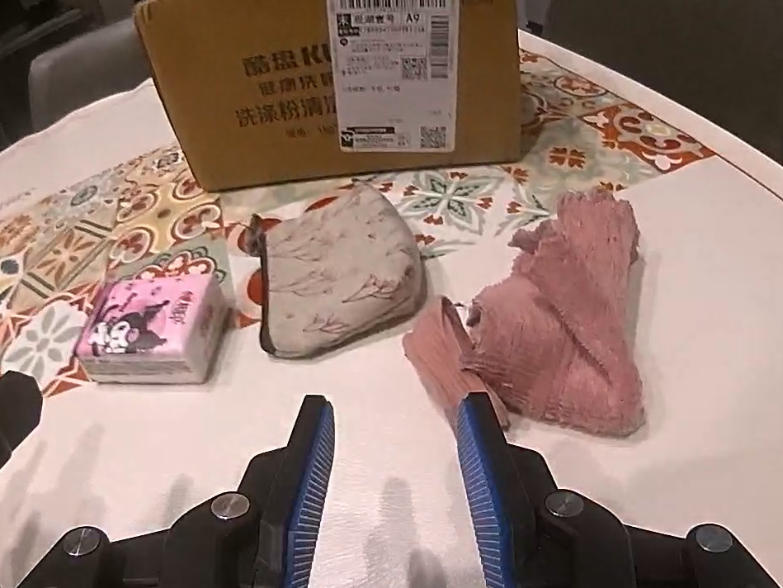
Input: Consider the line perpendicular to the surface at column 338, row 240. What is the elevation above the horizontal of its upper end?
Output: 62 deg
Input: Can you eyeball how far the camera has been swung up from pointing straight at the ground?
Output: 46 deg
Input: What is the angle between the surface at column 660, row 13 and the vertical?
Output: 26 deg
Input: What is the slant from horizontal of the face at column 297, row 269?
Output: 6 deg
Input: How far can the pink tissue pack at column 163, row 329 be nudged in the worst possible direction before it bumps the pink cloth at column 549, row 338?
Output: 0.119 metres
